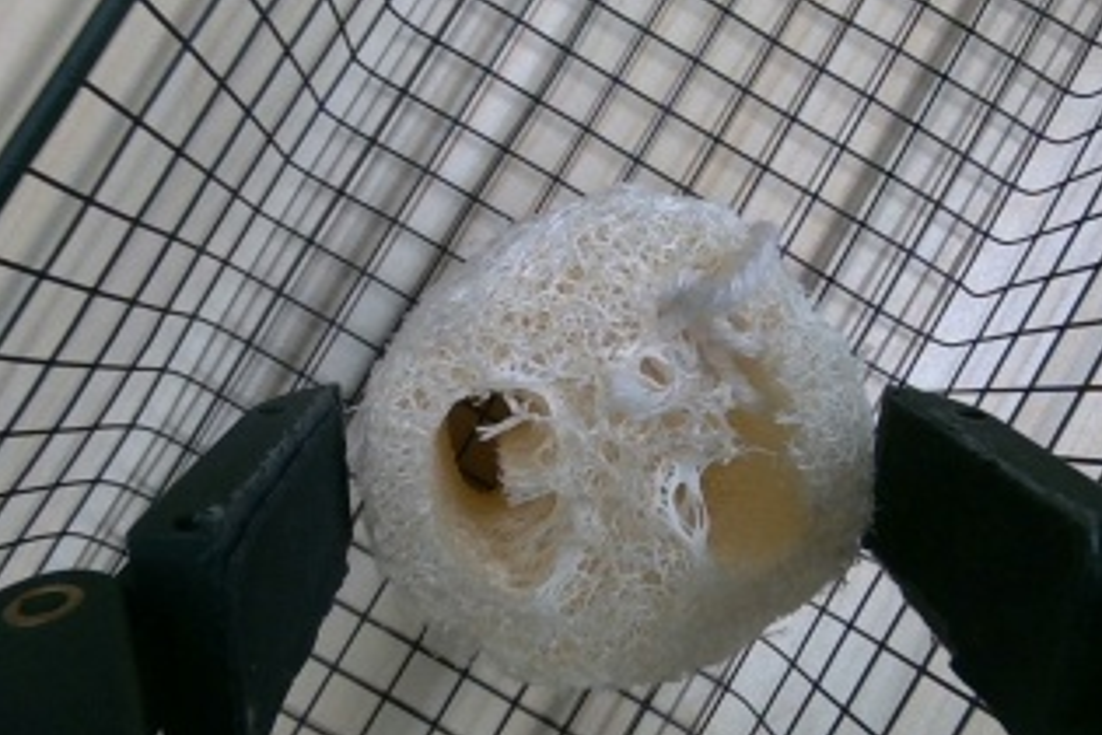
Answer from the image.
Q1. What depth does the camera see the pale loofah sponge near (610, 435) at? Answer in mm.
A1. 85 millimeters.

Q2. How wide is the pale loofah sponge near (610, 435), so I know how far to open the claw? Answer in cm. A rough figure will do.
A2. 5 centimeters.

